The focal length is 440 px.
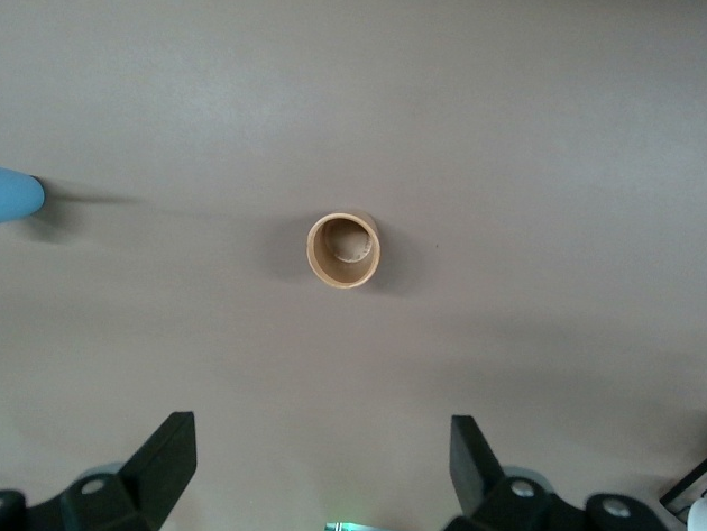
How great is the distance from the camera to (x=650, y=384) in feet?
2.003

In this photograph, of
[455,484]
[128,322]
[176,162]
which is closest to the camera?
[455,484]

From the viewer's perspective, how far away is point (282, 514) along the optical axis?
681mm

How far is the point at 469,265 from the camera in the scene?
23.34 inches

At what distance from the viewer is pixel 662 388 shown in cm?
61.0

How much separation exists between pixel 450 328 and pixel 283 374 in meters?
0.251

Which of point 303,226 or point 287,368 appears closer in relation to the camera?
point 303,226

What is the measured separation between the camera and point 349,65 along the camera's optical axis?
55.4 cm

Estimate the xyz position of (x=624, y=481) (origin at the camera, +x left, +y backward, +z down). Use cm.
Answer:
(-40.6, -64.0, 32.3)

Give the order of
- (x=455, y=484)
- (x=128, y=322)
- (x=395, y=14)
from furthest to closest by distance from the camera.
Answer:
1. (x=128, y=322)
2. (x=395, y=14)
3. (x=455, y=484)

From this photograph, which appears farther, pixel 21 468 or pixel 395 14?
pixel 21 468

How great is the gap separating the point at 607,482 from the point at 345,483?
39.5 centimetres

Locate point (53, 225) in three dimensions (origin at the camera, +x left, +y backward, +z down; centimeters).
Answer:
(42.6, -61.3, -5.7)

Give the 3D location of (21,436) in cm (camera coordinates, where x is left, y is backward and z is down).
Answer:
(52.1, -67.9, 26.8)

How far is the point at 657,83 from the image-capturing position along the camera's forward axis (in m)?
0.538

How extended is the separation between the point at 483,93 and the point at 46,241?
0.636 m

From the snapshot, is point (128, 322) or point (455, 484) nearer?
point (455, 484)

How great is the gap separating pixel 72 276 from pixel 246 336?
10.49 inches

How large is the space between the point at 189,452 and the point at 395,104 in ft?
1.660

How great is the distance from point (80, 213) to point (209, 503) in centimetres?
48.3

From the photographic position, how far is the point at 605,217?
571mm

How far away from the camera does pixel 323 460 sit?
2.164ft

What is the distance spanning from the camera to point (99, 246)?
61.6 cm
